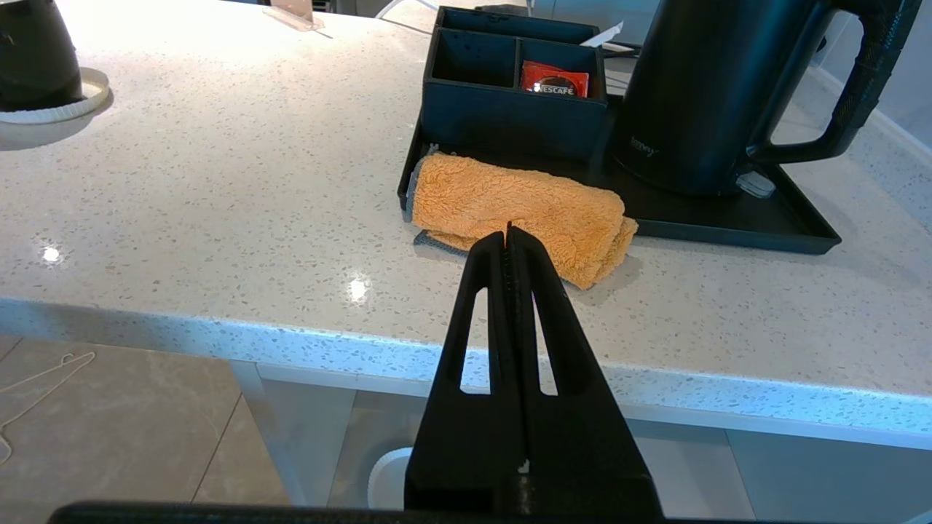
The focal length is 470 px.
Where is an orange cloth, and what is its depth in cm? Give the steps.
Location: (474, 195)
Edges: (416, 182), (626, 249)
Size in the image = √((626 - 416)² + (249 - 182)²) = 220 px
Physical size ≈ 15.2 cm
Distance = focal length · physical size / size in the image = 470 · 15.2 / 220 = 32.5 cm
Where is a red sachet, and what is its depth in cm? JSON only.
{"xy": [545, 78], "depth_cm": 44.8}
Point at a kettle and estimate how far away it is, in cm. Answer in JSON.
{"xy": [729, 48], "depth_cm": 33.9}
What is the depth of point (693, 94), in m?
0.367
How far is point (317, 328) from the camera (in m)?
0.280
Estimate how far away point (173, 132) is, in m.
0.414
